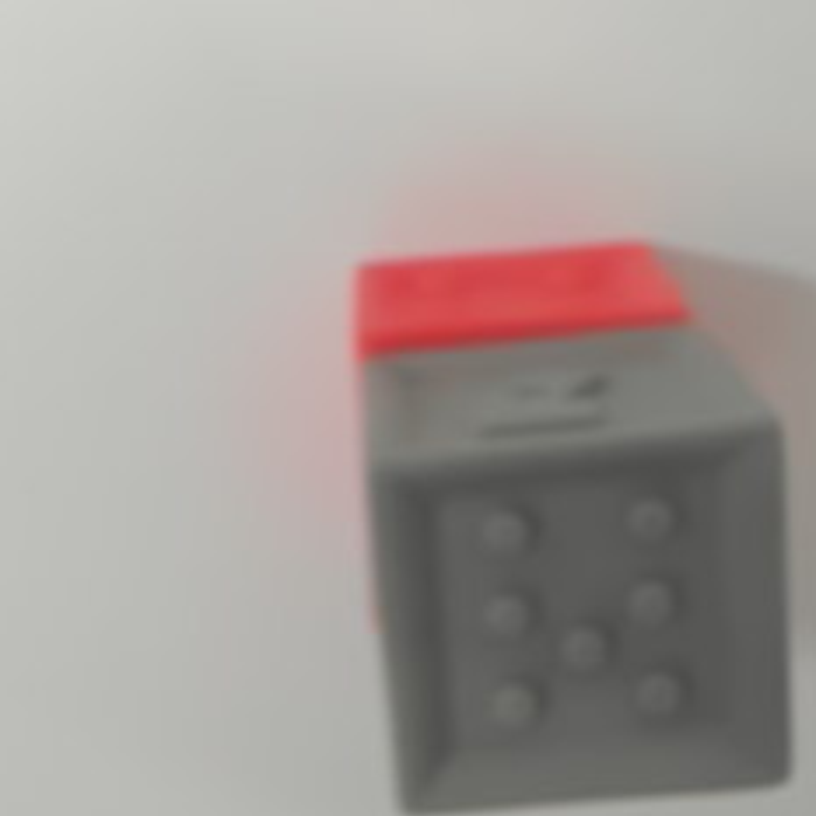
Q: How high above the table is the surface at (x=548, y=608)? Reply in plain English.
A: Its height is 4.0in.
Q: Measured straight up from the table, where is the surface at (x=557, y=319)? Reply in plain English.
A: It's 2.0in up.
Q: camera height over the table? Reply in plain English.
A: It's 12.9in up.
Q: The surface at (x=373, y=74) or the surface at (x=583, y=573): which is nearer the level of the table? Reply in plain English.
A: It's the surface at (x=373, y=74).
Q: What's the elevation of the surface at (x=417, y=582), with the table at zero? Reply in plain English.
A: Its height is 4.1in.
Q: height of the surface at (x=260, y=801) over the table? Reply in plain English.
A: Its height is 0.0in.
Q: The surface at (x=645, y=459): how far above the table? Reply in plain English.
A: Its height is 4.0in.
